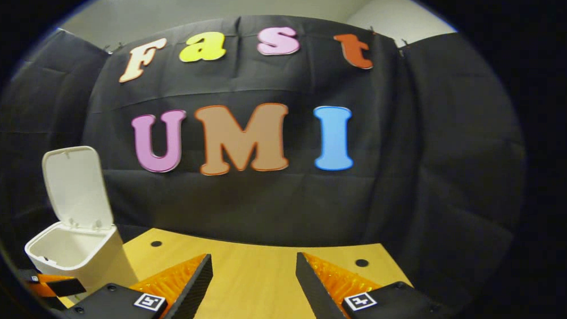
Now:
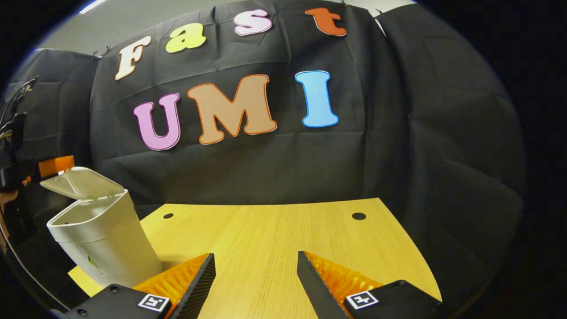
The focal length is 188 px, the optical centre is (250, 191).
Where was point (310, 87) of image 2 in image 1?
[328, 125]
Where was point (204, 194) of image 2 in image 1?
[197, 228]
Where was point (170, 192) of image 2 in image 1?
[160, 219]
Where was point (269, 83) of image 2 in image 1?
[286, 115]
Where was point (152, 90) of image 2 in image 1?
[157, 101]
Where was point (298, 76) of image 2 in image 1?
[318, 111]
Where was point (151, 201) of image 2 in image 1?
[137, 223]
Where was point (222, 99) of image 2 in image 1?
[234, 126]
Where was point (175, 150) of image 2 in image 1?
[172, 175]
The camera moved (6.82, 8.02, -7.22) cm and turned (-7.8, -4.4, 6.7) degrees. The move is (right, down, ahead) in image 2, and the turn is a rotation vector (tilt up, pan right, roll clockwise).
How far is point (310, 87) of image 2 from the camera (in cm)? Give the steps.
Same point in image 1: (328, 125)
Lens distortion: too large to triangulate
Estimated depth ≈ 67.0 cm
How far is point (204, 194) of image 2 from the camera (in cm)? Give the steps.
Same point in image 1: (197, 228)
Lens distortion: too large to triangulate
Estimated depth ≈ 92.2 cm
